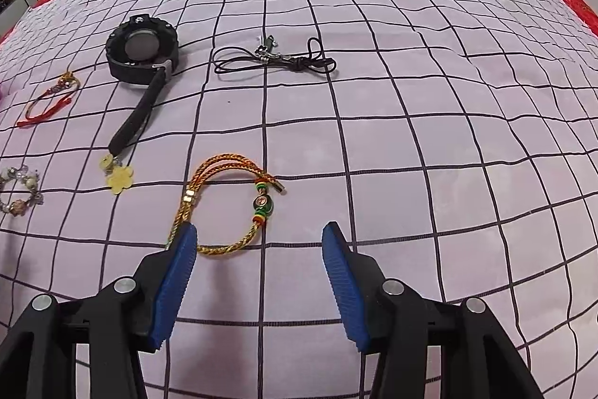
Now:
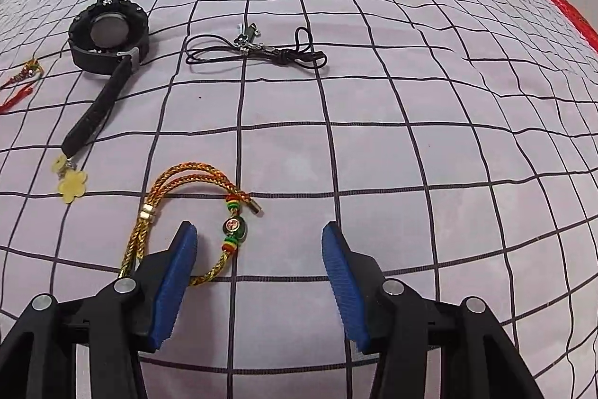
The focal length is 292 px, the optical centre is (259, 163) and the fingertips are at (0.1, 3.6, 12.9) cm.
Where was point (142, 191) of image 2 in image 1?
[184, 180]
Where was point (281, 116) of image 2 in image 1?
[299, 114]
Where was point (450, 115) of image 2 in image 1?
[446, 107]
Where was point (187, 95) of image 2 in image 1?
[217, 100]
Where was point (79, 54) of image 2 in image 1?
[116, 67]
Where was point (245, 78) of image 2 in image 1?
[267, 84]
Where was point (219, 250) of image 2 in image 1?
[250, 223]
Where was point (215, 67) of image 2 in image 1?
[240, 75]
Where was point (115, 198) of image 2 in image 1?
[160, 187]
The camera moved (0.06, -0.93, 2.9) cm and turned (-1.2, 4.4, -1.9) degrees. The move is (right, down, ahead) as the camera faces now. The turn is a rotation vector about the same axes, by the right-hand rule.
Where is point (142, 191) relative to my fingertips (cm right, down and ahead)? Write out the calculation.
Same point in image 1: (184, 180)
Lens distortion: too large to triangulate
Depth ~ 13.7 cm
Right of the camera ~ -5.8 cm
Down from the camera ~ 1.4 cm
Offset = (right, down, depth) - fingertips = (-5.8, 1.4, 13.7) - (0.1, 3.6, 12.9) = (-5.9, -2.2, 0.8) cm
Between the fingers? no
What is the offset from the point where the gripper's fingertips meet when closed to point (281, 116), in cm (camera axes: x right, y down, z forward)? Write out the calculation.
Same point in image 1: (299, 114)
Lens distortion: small
Without the rotation = (299, 114) rotated by (1.2, -4.4, 1.9) degrees = (278, 109)
Shift in y = 109 - 116 = -7 px, too small to triangulate
Depth ~ 15.6 cm
Right of the camera = (x - centre x) * depth / focal length = (281 - 259) * 15.6 / 292 = 1.2 cm
Down from the camera = (y - centre y) * depth / focal length = (116 - 163) * 15.6 / 292 = -2.5 cm
Offset = (right, down, depth) - fingertips = (1.2, -2.5, 15.6) - (0.1, 3.6, 12.9) = (1.1, -6.1, 2.7) cm
Between the fingers? no
